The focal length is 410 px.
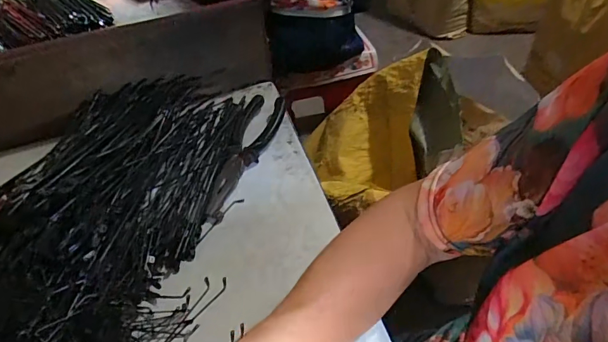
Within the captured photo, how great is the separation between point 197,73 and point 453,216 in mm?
401

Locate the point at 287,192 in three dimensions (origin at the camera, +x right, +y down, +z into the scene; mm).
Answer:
(-18, 23, 447)

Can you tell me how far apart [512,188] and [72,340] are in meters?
0.352

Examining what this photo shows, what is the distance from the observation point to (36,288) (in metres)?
0.356

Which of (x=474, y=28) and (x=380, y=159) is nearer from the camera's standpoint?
(x=380, y=159)

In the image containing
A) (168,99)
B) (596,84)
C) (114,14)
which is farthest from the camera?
(114,14)

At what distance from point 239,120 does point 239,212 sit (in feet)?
0.446

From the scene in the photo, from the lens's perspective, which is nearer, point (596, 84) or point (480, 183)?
point (596, 84)

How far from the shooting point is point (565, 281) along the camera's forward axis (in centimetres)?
22.5

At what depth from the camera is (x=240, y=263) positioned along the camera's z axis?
1.302ft

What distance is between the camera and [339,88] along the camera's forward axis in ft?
3.617

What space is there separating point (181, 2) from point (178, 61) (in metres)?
0.276

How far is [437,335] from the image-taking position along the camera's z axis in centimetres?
52.2

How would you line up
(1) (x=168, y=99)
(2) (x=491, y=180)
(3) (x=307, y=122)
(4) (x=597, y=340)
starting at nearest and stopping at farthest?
(4) (x=597, y=340), (2) (x=491, y=180), (1) (x=168, y=99), (3) (x=307, y=122)

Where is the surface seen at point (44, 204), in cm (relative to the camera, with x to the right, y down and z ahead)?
(-24.8, 3.2, 39.3)

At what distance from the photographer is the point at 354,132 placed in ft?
2.562

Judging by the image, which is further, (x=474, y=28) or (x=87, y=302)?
(x=474, y=28)

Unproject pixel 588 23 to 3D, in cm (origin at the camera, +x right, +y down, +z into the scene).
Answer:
(79.1, -41.0, 114.4)

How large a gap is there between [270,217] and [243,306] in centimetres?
9.7

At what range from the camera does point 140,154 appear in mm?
442

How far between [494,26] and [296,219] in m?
1.708

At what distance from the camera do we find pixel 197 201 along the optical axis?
0.438 metres

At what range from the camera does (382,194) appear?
561mm
